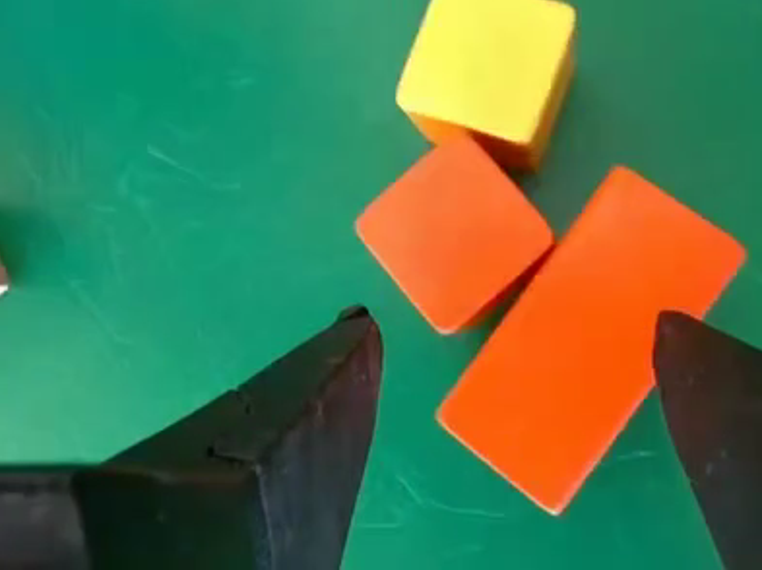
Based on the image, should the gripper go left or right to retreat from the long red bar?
Left
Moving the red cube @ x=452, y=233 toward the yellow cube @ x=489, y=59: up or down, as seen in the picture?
Up
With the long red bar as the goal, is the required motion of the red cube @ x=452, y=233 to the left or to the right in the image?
Right
